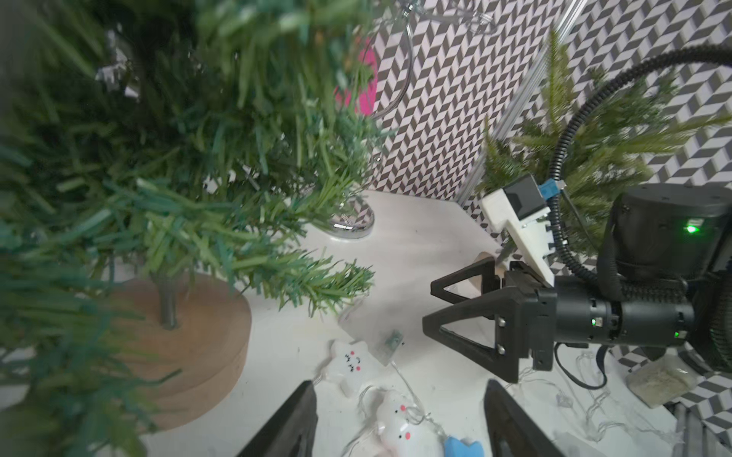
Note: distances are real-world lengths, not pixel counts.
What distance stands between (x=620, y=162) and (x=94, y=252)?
1.786ft

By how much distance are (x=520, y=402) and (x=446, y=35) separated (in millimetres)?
644

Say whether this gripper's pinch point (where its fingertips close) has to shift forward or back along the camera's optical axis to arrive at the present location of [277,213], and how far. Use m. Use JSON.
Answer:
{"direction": "forward", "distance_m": 0.039}

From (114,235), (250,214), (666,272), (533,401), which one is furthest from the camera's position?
(533,401)

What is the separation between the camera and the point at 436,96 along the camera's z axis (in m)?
0.623

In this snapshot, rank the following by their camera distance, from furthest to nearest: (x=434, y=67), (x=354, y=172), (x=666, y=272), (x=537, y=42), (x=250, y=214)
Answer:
(x=537, y=42), (x=434, y=67), (x=666, y=272), (x=354, y=172), (x=250, y=214)

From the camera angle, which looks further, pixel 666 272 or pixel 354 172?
pixel 666 272

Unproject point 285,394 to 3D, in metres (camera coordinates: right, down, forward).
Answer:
(-0.085, 0.144, 0.244)

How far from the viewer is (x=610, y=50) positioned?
1.979 ft

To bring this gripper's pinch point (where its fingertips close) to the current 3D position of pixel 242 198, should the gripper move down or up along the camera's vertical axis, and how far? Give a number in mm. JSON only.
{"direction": "up", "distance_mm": 67}

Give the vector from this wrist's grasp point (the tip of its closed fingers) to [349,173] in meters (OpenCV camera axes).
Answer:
(-0.014, -0.082, 0.048)

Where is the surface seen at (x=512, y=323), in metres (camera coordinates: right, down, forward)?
(0.101, 0.061, 0.187)

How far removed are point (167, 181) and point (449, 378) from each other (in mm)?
355

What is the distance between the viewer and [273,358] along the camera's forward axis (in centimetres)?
26.3

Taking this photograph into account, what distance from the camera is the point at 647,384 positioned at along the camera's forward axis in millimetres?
470

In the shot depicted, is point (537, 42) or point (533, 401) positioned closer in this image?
point (533, 401)

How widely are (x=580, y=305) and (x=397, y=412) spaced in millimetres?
190

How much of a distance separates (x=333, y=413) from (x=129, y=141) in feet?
0.835

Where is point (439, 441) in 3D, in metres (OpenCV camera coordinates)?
(0.067, 0.203, 0.267)

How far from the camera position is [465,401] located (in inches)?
12.53

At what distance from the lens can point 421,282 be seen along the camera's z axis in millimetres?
473

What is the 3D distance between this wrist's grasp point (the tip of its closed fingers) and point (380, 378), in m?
0.226

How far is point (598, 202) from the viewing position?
1.217ft

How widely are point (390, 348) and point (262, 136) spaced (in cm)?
29.8

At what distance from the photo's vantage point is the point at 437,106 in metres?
0.643

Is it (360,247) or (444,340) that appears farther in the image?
(360,247)

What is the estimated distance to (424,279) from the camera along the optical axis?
1.579ft
